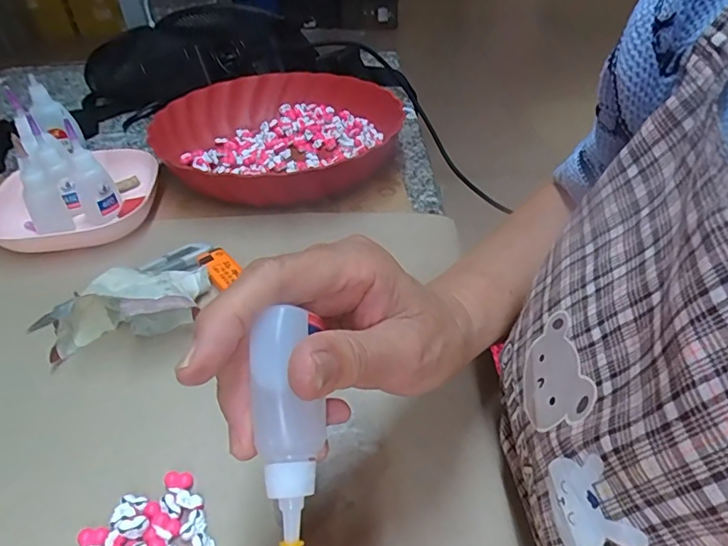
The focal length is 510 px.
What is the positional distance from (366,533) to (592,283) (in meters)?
0.163

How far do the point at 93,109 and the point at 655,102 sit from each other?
63.9 centimetres

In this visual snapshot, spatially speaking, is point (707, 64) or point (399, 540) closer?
point (707, 64)

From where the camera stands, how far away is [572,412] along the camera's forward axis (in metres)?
0.190

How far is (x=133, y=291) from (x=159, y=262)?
0.069 meters

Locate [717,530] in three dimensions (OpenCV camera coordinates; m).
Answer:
(0.092, 0.067, 0.134)

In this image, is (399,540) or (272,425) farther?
(399,540)

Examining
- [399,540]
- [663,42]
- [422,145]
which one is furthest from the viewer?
[422,145]

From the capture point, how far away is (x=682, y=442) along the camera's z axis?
0.140 meters

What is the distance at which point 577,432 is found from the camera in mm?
181

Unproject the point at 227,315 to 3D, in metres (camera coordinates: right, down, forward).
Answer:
(-0.043, 0.013, 0.163)

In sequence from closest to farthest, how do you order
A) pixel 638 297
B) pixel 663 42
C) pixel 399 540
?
pixel 638 297, pixel 663 42, pixel 399 540

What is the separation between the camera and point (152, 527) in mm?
253

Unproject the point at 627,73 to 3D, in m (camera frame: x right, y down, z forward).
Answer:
(0.114, -0.087, 0.223)

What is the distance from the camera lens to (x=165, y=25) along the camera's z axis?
2.188ft

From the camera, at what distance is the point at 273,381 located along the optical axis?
16.8 centimetres

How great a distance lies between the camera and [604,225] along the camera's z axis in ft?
0.723

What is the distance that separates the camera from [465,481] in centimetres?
28.1

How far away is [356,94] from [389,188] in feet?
0.521

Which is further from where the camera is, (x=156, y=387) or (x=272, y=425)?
(x=156, y=387)

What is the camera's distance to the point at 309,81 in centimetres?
61.0

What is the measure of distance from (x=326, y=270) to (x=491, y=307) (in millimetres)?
118

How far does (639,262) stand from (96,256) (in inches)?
15.59
